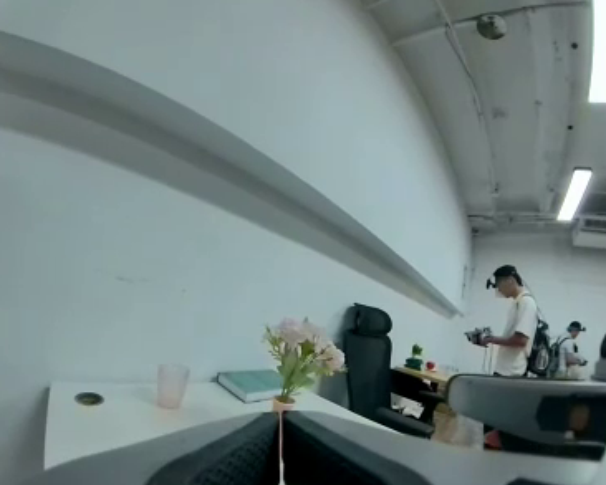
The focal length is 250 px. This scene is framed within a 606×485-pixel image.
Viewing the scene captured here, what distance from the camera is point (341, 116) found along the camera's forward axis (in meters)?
1.129

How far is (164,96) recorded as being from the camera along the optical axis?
1.766 ft

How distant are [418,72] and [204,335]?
272.0 centimetres

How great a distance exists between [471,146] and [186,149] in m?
3.309

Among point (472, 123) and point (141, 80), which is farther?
point (472, 123)

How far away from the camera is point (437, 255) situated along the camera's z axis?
240.1cm

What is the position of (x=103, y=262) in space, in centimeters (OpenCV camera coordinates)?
(-51.7, 3.6, 53.4)

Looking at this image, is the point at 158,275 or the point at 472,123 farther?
the point at 472,123

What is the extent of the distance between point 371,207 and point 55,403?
1.406 m

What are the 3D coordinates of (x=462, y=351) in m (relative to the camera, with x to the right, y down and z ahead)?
(2.976, 1.884, 3.937)

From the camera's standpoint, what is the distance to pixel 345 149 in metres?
1.124

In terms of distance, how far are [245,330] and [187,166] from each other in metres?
0.605

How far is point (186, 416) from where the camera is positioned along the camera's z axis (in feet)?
1.531

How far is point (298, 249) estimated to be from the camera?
110.5 cm

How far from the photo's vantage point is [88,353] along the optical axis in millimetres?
472

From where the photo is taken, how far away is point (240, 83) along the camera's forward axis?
0.712 meters

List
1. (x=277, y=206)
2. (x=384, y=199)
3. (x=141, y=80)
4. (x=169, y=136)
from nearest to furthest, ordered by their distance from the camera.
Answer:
(x=141, y=80), (x=169, y=136), (x=277, y=206), (x=384, y=199)

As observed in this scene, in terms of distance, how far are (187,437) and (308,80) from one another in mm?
1162

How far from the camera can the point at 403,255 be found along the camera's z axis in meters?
1.618

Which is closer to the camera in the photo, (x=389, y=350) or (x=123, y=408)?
(x=123, y=408)

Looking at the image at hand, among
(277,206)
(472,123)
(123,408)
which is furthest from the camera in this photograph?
(472,123)

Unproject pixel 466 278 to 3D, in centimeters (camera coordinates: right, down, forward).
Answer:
(294.7, 57.0, 412.2)

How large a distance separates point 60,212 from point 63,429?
0.500m
